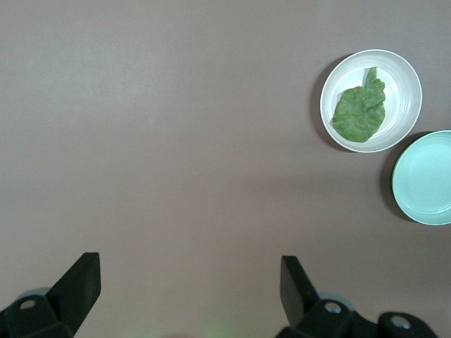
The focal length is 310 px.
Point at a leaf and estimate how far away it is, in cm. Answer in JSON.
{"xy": [360, 111], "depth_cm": 60.0}
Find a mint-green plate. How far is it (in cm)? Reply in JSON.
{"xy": [426, 174], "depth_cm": 63.1}
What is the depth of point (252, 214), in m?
0.654
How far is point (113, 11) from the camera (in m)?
0.584
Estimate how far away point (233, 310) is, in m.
0.691
